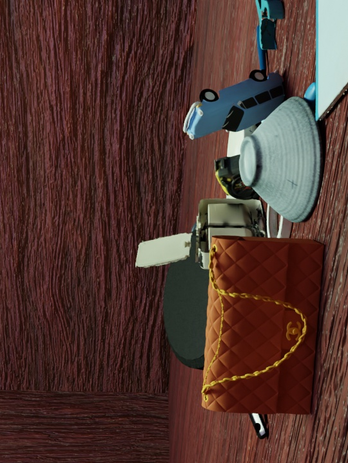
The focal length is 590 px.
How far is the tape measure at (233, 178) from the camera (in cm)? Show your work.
Endpoints: (223, 157), (243, 199)
True span: about 6.8 cm
Span in pixels = sqrt((243 - 223)^2 + (199 - 157)^2) = 47 px
Distance from the camera = focal length * true span / span in pixels = 590 * 6.8 / 47 = 85.4 cm
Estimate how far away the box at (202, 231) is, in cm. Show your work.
Endpoints: (136, 267), (256, 199)
True span: about 19.8 cm
Span in pixels = sqrt((256 - 136)^2 + (267 - 199)^2) = 138 px
Distance from the camera = focal length * true span / span in pixels = 590 * 19.8 / 138 = 84.7 cm
